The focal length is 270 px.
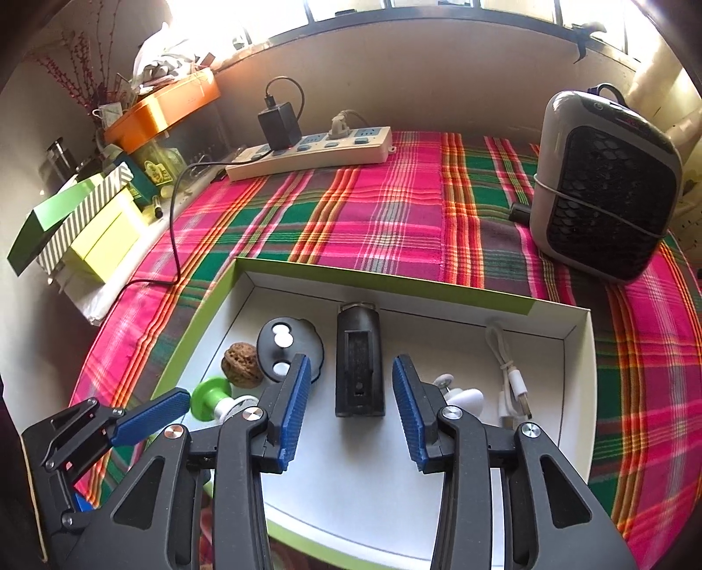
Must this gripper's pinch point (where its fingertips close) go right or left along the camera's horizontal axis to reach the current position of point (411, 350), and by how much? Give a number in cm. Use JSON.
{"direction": "right", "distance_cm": 3.6}

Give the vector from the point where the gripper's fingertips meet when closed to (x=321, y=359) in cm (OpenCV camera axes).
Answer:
(-1.7, 0.2, 2.8)

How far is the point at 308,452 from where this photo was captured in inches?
5.17

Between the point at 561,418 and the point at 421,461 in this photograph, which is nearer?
the point at 421,461

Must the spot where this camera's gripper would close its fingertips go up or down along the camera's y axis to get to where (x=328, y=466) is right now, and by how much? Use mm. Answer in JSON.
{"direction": "down", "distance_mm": 57}

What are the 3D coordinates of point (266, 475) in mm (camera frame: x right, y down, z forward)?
(-47, 105, 125)

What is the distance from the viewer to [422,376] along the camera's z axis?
144mm

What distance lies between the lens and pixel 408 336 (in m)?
0.160

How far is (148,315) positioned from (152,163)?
38.1cm

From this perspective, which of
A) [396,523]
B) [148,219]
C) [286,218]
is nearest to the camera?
[396,523]

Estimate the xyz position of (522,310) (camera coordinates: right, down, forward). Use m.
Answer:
(0.095, 0.009, 0.126)

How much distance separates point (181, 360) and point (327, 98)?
47.0cm

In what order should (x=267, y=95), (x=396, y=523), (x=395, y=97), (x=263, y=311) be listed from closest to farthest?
(x=396, y=523), (x=263, y=311), (x=267, y=95), (x=395, y=97)

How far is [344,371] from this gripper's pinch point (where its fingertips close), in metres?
0.009

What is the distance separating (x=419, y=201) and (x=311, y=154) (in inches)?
6.54

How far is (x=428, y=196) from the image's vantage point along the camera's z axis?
0.803 feet

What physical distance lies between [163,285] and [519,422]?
344 mm

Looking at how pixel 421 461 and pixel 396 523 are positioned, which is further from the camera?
pixel 396 523

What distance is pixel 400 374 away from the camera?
106 millimetres

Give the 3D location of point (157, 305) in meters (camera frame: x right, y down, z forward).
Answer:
(-0.207, 0.012, 0.240)

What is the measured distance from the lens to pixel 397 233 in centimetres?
22.0

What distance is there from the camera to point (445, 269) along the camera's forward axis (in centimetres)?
18.8

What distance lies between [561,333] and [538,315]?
0.088 ft

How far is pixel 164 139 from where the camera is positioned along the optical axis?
348mm

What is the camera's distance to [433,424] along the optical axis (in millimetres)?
73

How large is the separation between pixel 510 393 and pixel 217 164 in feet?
1.964

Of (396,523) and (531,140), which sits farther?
(531,140)
